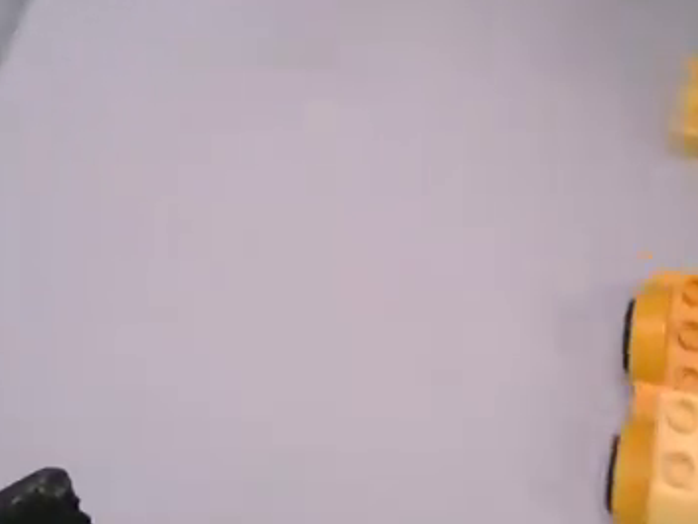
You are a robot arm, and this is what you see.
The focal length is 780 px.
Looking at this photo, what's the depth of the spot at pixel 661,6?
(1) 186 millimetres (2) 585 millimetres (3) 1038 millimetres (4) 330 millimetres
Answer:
4
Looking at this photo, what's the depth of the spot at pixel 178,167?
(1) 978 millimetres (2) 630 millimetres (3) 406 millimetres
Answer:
3
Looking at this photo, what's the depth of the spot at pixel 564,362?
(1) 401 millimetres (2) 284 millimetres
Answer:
2
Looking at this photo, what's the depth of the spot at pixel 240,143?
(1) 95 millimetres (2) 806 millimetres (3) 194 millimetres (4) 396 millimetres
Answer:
4
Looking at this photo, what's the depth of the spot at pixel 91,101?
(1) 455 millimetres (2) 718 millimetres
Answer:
1
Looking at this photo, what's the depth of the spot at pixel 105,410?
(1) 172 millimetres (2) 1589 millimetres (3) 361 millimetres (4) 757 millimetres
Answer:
3
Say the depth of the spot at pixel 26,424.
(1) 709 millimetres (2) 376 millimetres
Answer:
2
